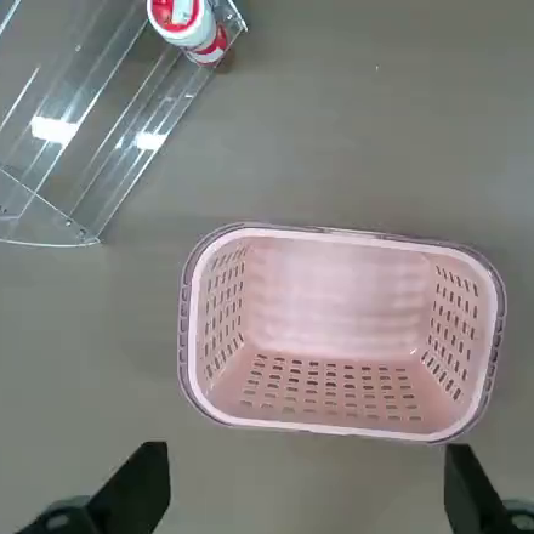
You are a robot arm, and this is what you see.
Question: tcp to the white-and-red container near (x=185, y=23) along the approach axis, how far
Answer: 30.4 cm.

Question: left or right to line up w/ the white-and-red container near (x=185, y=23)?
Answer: Left.

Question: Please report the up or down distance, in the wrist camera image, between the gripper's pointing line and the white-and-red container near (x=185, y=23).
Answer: Up by 26.5 cm.

